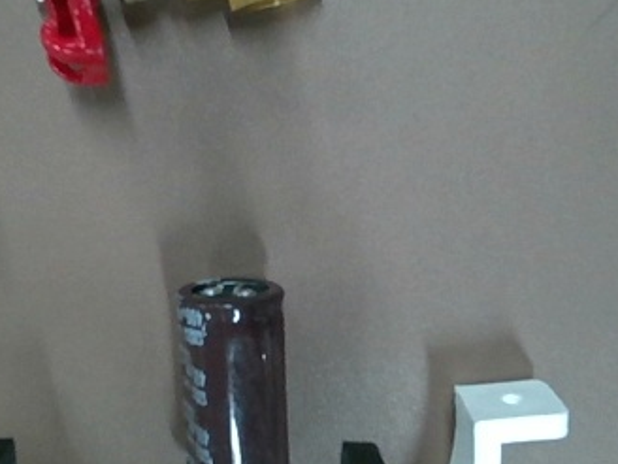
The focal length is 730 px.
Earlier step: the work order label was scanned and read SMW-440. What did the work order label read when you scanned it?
The work order label read SMW-440.
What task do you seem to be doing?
You seem to be sorting or picking up small parts laid out on a plain surface, though nothing is clearly gripped yet.
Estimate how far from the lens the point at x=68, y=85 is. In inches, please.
approximately 7.9 inches
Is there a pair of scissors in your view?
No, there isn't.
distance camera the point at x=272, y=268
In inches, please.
approximately 8.5 inches
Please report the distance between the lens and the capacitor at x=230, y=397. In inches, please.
approximately 7.4 inches
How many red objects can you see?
One.
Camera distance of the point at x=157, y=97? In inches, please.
approximately 8.0 inches
